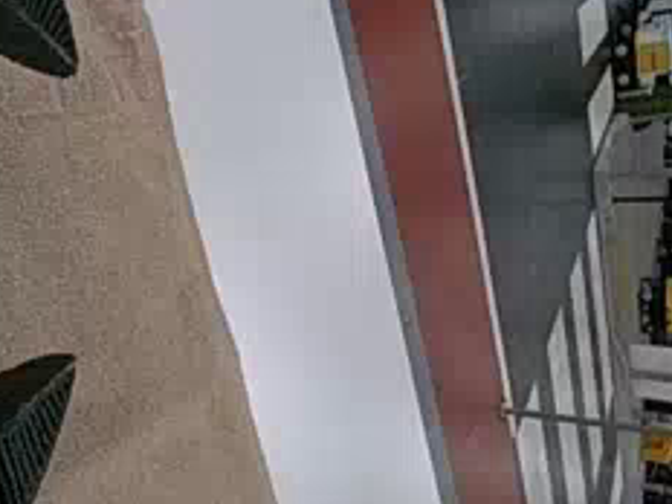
> Which sits closer to the camera, point column 557, row 227 or point column 580, row 117, in this frame?
Point column 557, row 227.
> Of point column 299, row 53 and point column 563, row 68, which is a longer way from the camera?
Point column 563, row 68.
> Which is the far one, point column 592, row 322 or point column 554, row 50?
Point column 592, row 322.
> Camera distance of point column 514, row 378, in m?
3.82 m.
